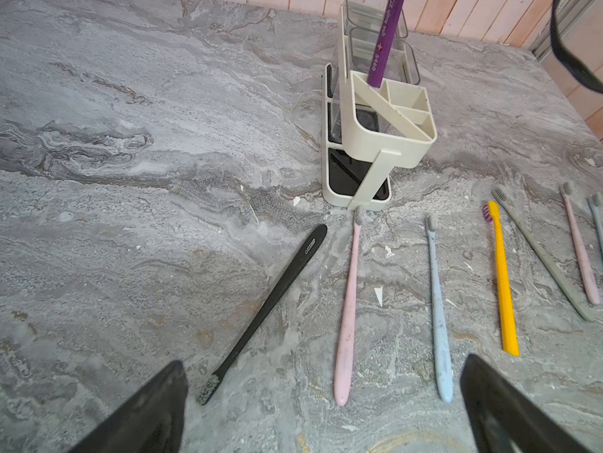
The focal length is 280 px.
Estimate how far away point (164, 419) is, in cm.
8.0
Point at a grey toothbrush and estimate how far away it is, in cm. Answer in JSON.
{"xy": [580, 303], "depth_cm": 33.7}
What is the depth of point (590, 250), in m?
0.393
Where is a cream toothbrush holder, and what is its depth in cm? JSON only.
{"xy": [398, 100], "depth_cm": 27.0}
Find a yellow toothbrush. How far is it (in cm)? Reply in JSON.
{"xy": [492, 209], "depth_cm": 36.5}
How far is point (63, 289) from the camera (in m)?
0.229
